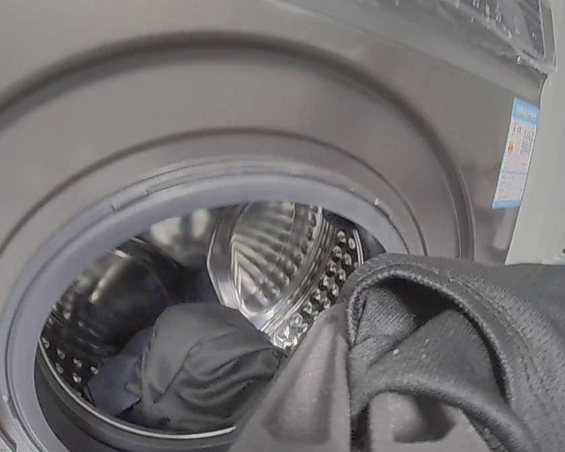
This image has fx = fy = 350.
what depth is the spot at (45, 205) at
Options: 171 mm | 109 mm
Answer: 171 mm
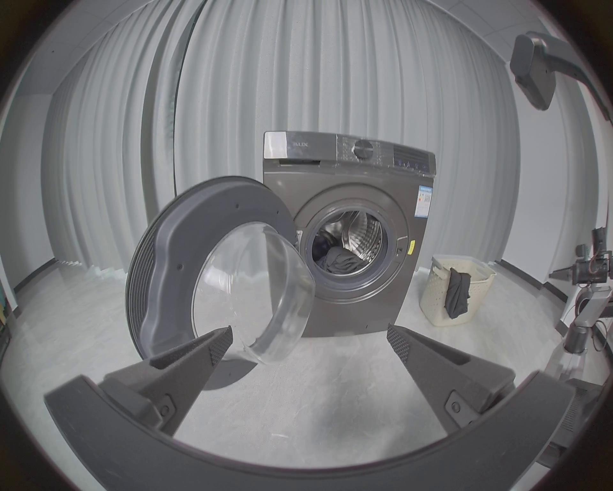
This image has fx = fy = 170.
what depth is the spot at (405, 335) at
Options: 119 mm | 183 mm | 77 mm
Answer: 77 mm
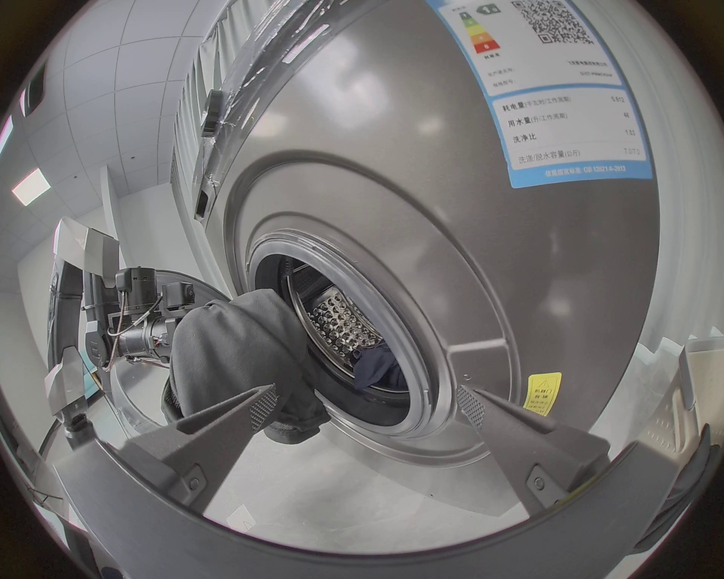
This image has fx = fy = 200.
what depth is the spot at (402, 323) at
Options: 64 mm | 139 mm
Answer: 139 mm
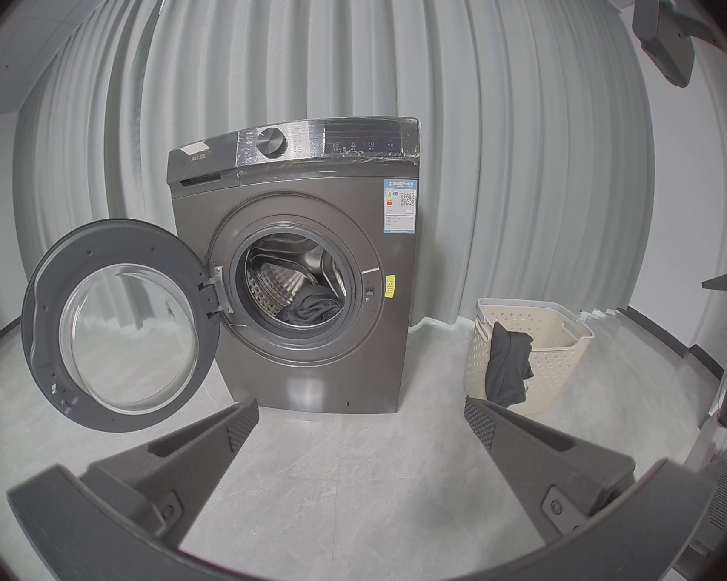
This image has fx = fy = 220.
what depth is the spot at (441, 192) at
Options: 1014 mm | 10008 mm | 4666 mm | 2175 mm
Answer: 1014 mm
